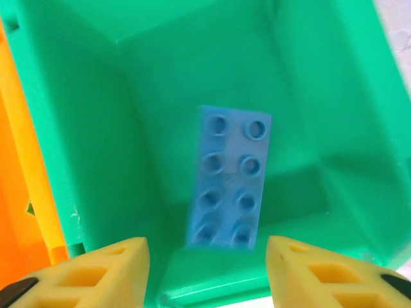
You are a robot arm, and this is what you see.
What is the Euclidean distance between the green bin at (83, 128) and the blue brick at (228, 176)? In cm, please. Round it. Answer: ~7 centimetres
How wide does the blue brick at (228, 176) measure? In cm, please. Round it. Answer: 3 centimetres or so.
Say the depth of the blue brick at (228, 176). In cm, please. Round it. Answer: Looks like 13 centimetres.
